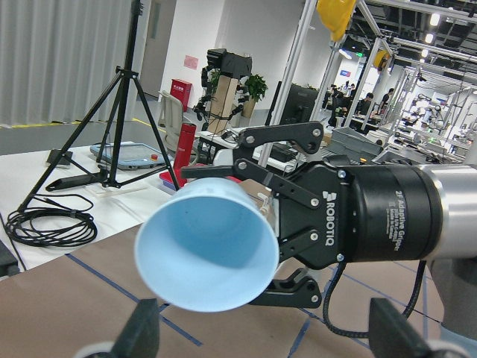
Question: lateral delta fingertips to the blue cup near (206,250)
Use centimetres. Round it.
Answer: 4 cm to the left

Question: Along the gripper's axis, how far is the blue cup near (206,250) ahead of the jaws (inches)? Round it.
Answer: 4 in

